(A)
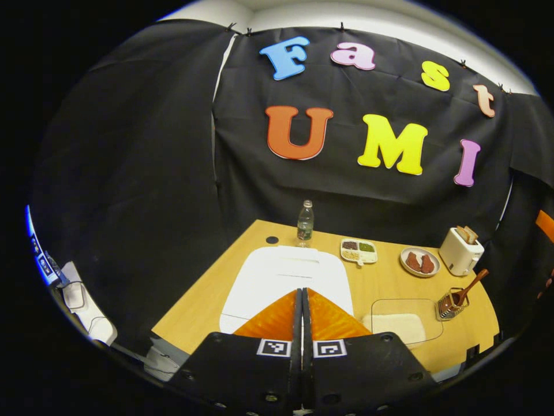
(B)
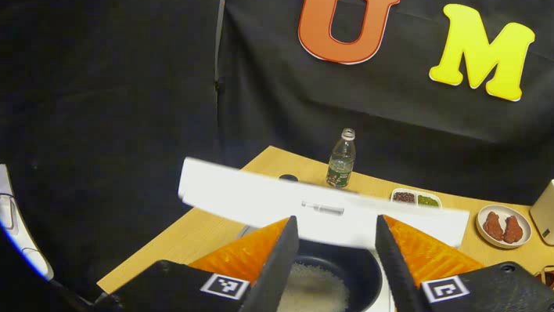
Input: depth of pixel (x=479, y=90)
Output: ~54.5cm
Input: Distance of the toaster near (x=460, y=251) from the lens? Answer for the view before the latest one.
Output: ~41.3cm
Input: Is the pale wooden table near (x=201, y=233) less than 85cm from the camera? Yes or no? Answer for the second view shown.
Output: yes
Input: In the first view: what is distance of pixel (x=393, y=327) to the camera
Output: ~29.7cm
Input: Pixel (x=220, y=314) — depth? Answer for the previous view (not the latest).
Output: ~39.3cm
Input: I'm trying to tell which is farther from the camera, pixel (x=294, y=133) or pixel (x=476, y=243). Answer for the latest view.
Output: pixel (x=294, y=133)
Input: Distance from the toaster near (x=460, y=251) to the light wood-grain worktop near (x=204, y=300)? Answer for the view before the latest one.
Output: ~89.9cm
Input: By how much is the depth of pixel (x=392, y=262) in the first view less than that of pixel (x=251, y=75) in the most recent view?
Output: 26.0cm
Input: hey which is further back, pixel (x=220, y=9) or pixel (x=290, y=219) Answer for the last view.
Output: pixel (x=220, y=9)
